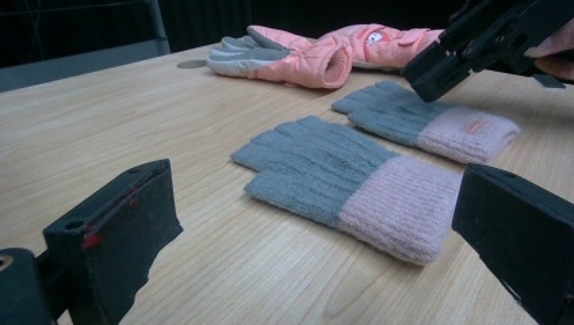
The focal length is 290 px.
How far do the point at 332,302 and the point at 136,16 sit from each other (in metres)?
1.73

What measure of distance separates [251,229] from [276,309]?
0.05 m

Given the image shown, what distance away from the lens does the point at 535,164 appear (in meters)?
0.22

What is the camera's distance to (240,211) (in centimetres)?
18.6

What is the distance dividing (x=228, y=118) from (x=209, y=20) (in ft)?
5.08

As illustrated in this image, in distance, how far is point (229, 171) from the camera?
0.22m

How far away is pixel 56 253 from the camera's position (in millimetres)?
56

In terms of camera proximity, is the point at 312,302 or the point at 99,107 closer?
the point at 312,302

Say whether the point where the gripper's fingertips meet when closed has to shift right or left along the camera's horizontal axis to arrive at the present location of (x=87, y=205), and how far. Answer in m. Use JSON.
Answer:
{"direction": "left", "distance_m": 0.054}

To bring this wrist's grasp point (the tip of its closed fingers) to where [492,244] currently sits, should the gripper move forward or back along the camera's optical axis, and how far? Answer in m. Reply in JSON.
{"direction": "back", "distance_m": 0.034}

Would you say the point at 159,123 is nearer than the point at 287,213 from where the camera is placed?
No

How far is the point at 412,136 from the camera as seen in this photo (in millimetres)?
243

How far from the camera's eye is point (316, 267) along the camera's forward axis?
0.15 meters

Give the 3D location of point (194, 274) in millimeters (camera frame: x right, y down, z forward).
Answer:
(-47, 57, 149)

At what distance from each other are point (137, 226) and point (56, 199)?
17.3cm

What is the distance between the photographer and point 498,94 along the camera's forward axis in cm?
33.8

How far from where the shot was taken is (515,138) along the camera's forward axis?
255 millimetres

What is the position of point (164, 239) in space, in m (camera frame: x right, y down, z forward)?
(-0.036, 0.022, 0.085)

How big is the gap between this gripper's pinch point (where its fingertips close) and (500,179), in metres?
0.06

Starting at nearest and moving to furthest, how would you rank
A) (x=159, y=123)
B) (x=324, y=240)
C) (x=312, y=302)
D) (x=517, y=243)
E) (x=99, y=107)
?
1. (x=517, y=243)
2. (x=312, y=302)
3. (x=324, y=240)
4. (x=159, y=123)
5. (x=99, y=107)

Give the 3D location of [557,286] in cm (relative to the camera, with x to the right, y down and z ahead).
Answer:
(5.8, 2.7, 6.3)

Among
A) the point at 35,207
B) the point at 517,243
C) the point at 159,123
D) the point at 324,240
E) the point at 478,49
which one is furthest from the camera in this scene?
the point at 159,123

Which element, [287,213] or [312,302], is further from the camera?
[287,213]

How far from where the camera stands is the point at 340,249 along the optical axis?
6.32 inches

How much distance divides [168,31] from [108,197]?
173.4 cm

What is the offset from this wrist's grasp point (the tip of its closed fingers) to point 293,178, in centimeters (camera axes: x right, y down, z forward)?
(-0.6, 0.3, 8.4)

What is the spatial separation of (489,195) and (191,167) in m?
0.20
